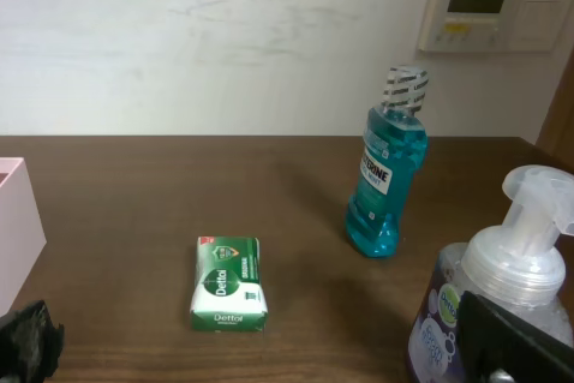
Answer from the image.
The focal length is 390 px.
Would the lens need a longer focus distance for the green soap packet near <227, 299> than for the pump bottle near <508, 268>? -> yes
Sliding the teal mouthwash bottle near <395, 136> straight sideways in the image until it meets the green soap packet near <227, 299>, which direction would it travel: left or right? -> left
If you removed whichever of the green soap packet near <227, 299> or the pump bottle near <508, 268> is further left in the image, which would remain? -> the pump bottle
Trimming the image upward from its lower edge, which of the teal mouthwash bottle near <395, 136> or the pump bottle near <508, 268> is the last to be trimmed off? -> the teal mouthwash bottle
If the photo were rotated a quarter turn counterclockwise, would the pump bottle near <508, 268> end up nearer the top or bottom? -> top
